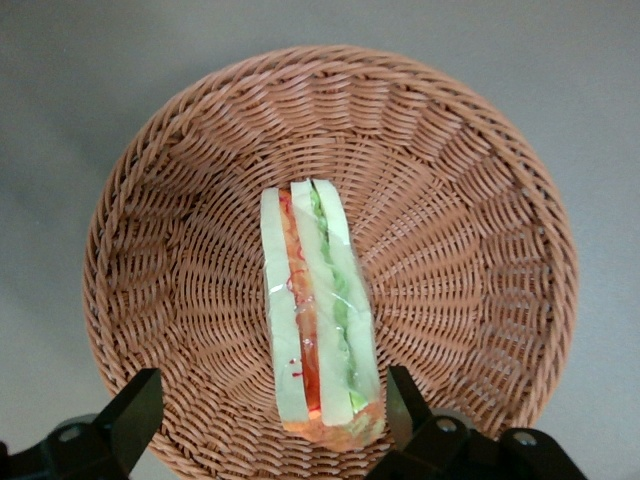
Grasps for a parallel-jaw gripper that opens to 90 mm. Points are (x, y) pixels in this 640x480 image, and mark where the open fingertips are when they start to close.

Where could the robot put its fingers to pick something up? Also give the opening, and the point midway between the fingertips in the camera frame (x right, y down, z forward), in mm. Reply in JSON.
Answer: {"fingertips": [[250, 351], [402, 357]], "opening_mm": 71, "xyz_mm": [2, 51, 182]}

